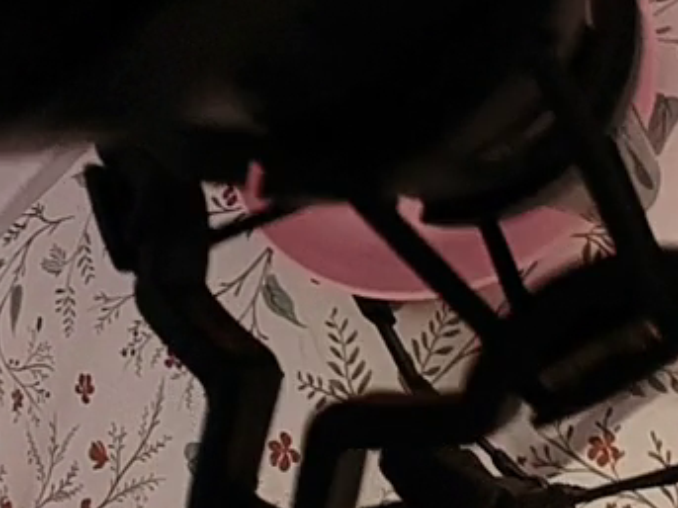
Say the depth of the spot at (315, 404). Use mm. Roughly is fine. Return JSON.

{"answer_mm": 296}

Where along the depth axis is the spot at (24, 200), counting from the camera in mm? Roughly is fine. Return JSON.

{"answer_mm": 437}

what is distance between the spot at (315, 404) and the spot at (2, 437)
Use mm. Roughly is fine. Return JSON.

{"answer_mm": 246}

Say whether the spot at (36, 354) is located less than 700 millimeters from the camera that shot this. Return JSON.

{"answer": true}

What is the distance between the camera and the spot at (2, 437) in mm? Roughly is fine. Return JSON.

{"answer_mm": 402}

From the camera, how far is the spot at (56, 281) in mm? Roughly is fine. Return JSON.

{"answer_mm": 400}

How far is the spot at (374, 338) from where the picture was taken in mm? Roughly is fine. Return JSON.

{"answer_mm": 288}

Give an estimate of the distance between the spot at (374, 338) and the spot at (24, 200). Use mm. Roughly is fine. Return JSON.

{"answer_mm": 288}

